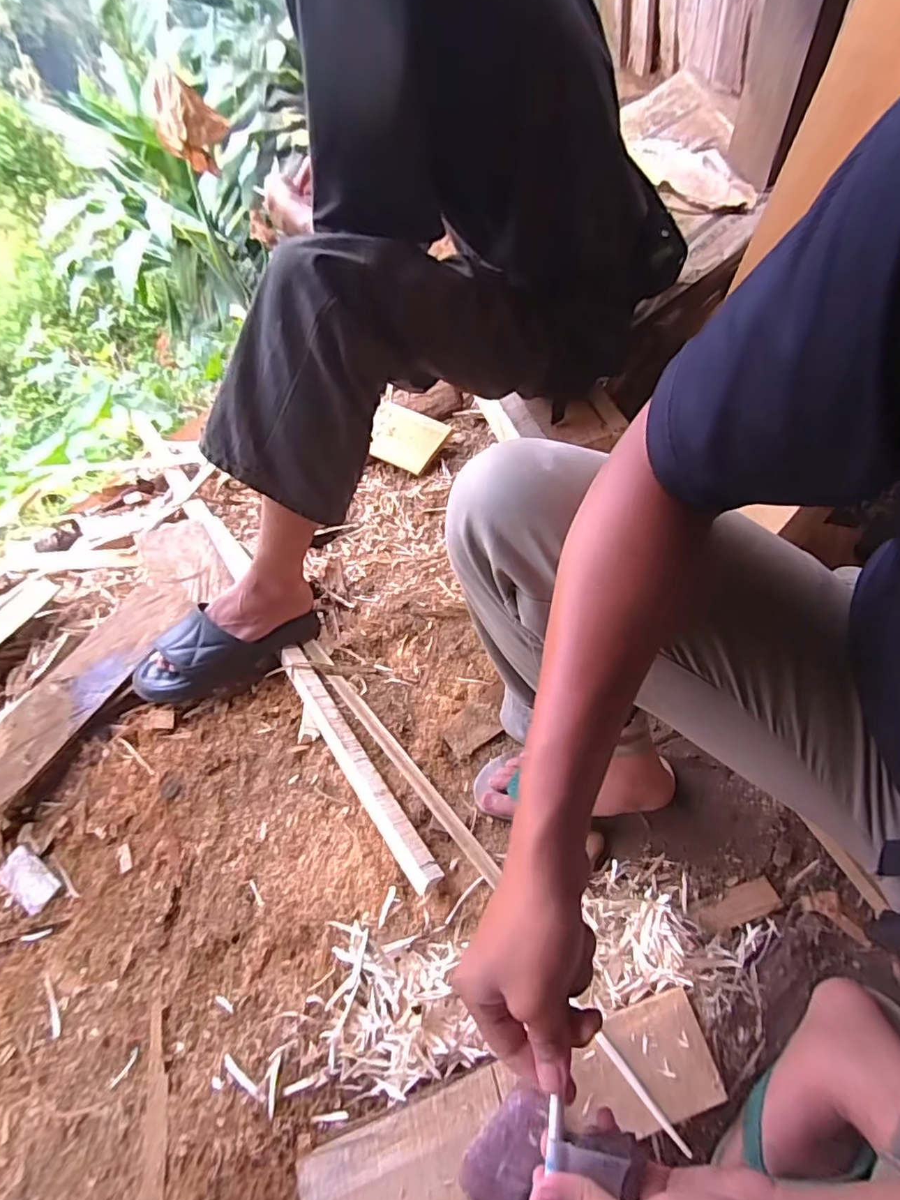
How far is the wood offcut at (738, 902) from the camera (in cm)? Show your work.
Endpoints: (698, 923), (776, 891)
True span ≈ 9.9 cm
Apparent span = √((776 - 698)² + (923 - 891)²) = 84 px
Focal length ≈ 550 px
Distance = focal length · true span / apparent span = 550 · 9.9 / 84 = 64.8 cm
